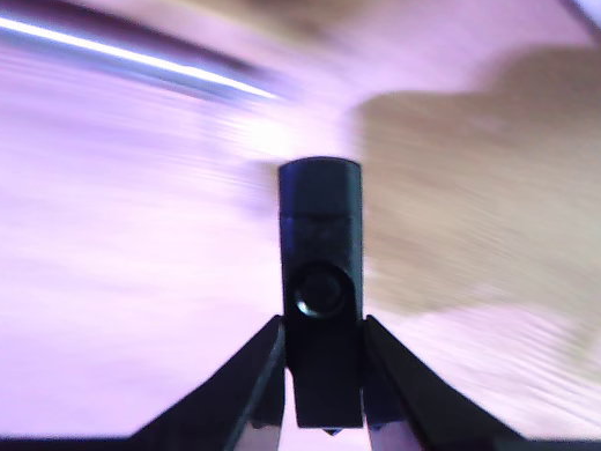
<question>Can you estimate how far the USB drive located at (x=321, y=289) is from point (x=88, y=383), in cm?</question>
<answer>Roughly 13.8 centimetres in a straight line.</answer>
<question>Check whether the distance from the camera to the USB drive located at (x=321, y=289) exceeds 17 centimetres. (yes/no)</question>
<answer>No</answer>
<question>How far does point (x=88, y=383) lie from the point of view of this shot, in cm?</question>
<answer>About 21.9 centimetres from the camera.</answer>
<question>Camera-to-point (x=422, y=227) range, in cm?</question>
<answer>I'd estimate 16.3 centimetres.</answer>
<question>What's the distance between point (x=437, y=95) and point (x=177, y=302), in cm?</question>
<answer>Around 11.6 centimetres, point to point.</answer>
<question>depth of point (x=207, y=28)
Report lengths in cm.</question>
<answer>Approximately 15.3 centimetres.</answer>
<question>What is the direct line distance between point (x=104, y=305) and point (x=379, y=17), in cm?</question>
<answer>Around 14.3 centimetres.</answer>
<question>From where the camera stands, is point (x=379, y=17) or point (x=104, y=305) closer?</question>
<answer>Point (x=379, y=17), by the look of it.</answer>
